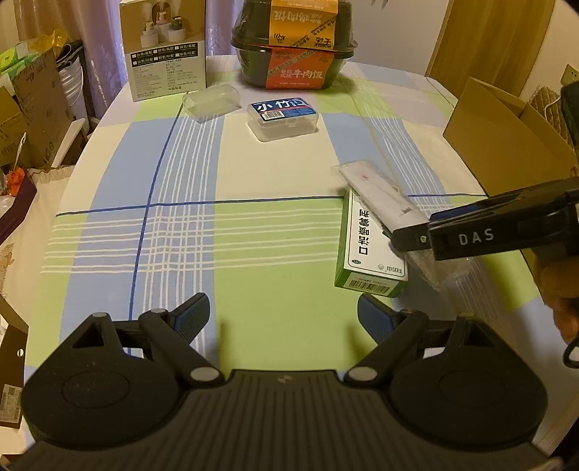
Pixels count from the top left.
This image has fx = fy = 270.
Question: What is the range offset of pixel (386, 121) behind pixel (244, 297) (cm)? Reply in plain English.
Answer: 19cm, approximately.

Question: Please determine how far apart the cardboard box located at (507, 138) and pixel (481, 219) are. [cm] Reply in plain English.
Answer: Around 28cm.

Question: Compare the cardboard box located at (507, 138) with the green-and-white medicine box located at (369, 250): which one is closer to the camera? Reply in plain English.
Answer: That would be the green-and-white medicine box.

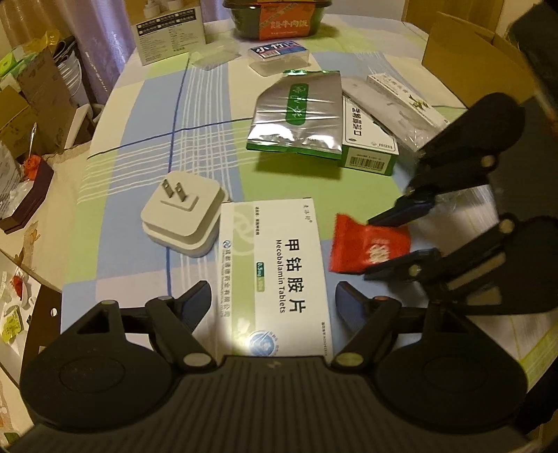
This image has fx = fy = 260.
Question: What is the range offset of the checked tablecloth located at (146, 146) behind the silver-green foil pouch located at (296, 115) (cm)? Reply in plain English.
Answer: 5cm, approximately.

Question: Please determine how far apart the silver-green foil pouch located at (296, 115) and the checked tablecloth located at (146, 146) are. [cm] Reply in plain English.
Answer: Around 18cm.

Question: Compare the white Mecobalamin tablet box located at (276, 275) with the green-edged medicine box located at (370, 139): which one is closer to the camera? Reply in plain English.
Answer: That would be the white Mecobalamin tablet box.

